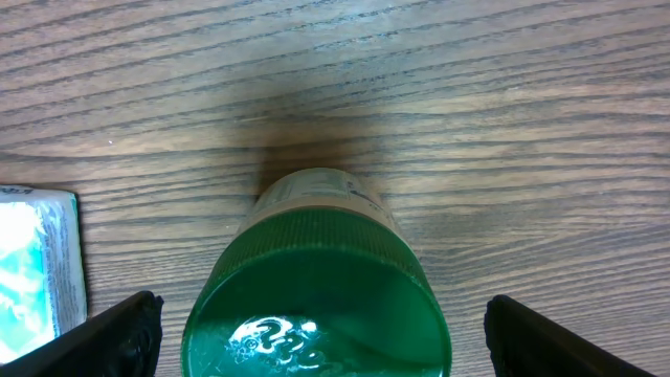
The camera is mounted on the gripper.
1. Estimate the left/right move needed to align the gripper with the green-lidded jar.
Left by 0.3 centimetres
